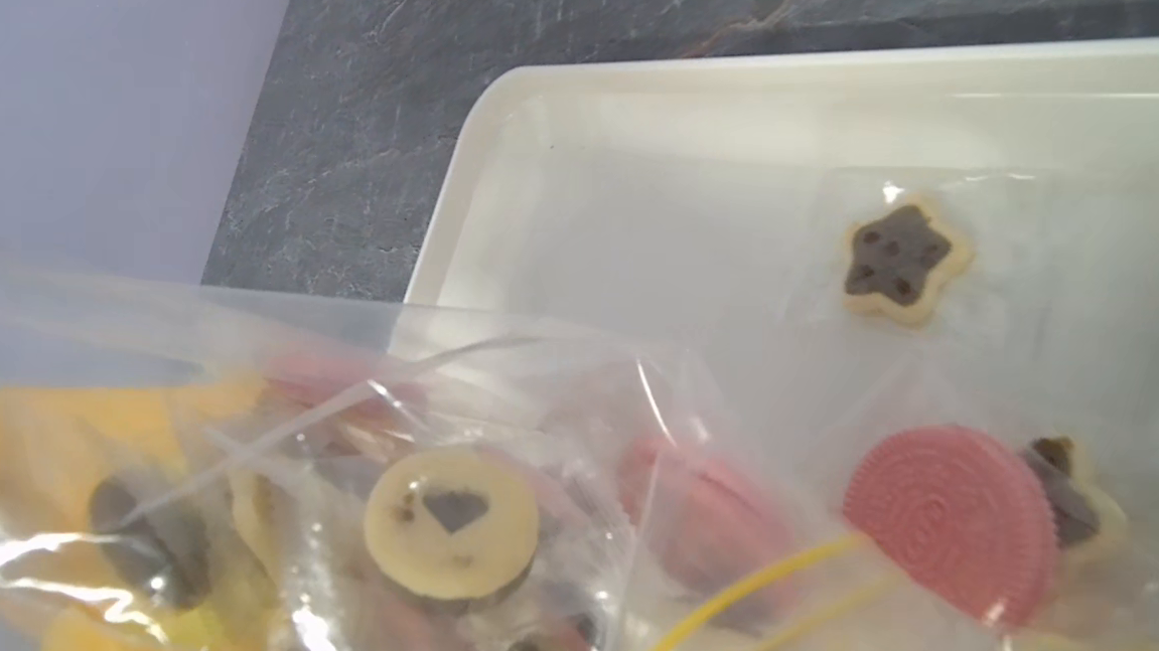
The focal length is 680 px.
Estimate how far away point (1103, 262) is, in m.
0.14
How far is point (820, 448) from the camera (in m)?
0.18
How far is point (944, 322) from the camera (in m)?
0.16
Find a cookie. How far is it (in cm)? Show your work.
Pixel: (952, 524)
Opposite edges: (917, 583), (1007, 447)
Span in the image = √((1007 - 917)² + (583 - 447)²) = 163 px
Physical span ≈ 3.2 cm
Depth = focal length · physical span / span in the image = 680 · 3.2 / 163 = 13.3 cm
